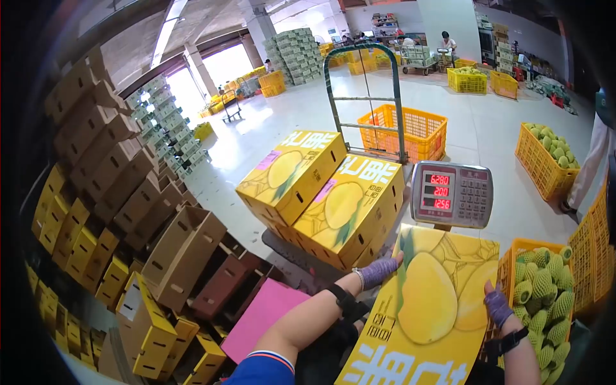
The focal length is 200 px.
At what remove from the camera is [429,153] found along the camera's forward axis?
42.80 inches

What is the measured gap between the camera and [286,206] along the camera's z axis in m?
0.663

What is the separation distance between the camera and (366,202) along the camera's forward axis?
2.156ft

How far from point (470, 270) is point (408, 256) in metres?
0.162

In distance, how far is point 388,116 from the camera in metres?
1.511

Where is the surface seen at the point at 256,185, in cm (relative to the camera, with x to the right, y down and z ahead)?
(-25.1, -5.8, 73.8)

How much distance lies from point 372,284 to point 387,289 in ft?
0.133

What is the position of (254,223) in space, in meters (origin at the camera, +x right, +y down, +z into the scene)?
(-0.502, 0.171, 1.431)

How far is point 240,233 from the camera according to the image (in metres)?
1.339

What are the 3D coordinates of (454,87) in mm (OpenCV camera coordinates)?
(1832, -1546, 1909)

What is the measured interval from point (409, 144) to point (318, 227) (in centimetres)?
89.8

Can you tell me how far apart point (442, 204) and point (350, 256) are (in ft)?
1.091

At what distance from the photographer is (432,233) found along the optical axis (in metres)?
0.419

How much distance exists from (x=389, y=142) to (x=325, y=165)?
2.399ft

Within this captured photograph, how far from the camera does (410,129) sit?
56.11 inches

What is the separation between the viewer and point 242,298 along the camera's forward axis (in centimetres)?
73.4

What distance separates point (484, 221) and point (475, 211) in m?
0.044

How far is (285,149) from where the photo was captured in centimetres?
84.9
